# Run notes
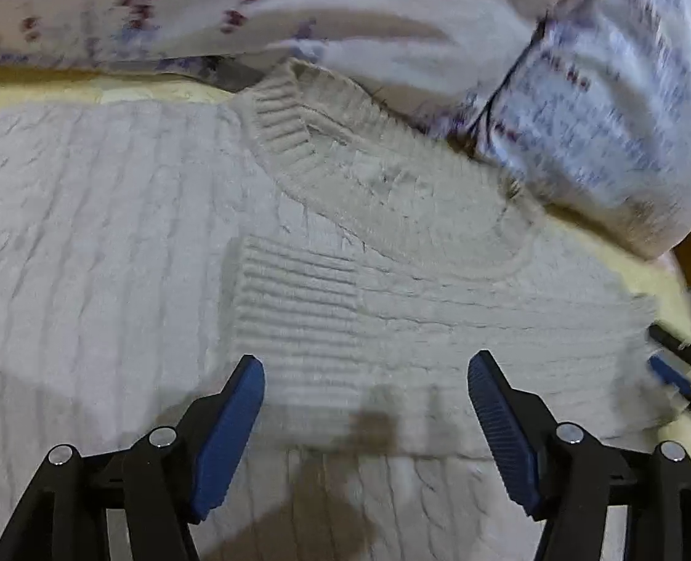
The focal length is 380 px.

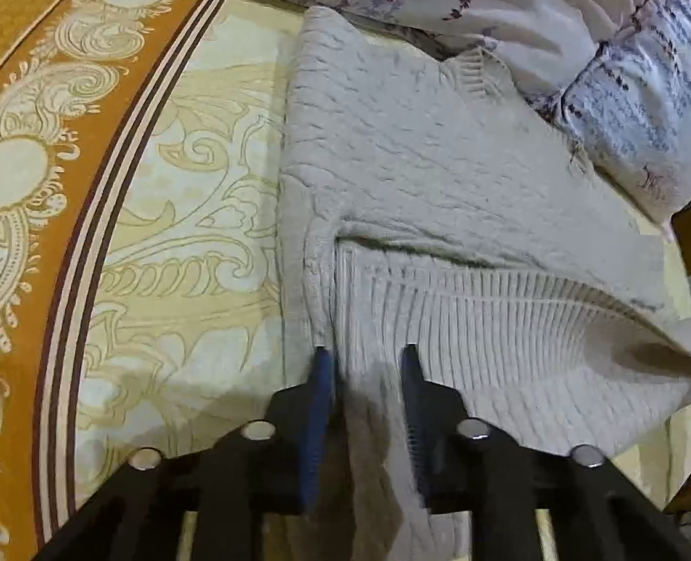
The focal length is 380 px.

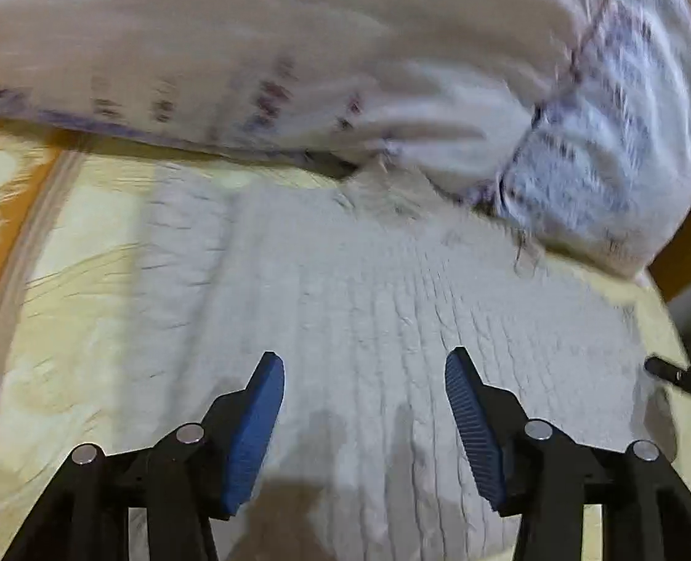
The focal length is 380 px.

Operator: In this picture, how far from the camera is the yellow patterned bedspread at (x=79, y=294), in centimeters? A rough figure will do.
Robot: Approx. 15cm.
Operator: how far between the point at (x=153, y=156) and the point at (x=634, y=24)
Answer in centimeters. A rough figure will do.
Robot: Approx. 44cm.
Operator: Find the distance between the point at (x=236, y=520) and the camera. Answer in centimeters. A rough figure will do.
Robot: Approx. 12cm.
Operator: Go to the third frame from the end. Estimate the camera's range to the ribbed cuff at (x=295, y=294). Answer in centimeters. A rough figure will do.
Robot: Approx. 15cm.
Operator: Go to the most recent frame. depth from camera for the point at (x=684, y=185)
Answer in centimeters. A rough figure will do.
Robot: Approx. 34cm.
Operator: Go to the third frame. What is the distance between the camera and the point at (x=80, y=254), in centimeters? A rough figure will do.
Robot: Approx. 16cm.
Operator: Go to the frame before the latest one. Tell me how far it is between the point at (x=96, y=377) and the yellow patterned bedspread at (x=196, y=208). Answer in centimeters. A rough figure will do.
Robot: Approx. 8cm.
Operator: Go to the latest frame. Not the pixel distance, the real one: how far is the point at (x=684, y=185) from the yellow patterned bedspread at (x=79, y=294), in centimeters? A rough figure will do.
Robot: Approx. 61cm.
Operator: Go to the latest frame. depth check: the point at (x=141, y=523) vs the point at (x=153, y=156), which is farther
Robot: The point at (x=153, y=156).
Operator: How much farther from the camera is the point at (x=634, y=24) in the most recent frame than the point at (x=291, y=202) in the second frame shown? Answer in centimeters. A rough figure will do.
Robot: 8cm.
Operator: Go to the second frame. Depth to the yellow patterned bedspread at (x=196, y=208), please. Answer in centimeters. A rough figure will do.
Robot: Approx. 14cm.
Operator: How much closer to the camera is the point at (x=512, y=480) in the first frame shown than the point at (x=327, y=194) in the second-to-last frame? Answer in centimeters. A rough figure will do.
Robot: 8cm.
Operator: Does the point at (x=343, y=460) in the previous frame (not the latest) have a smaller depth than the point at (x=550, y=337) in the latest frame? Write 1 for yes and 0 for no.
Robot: 1
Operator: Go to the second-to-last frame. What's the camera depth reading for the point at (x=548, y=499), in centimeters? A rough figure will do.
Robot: Approx. 6cm.
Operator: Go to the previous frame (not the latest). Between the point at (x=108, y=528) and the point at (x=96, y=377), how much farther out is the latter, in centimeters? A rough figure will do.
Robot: Approx. 5cm.
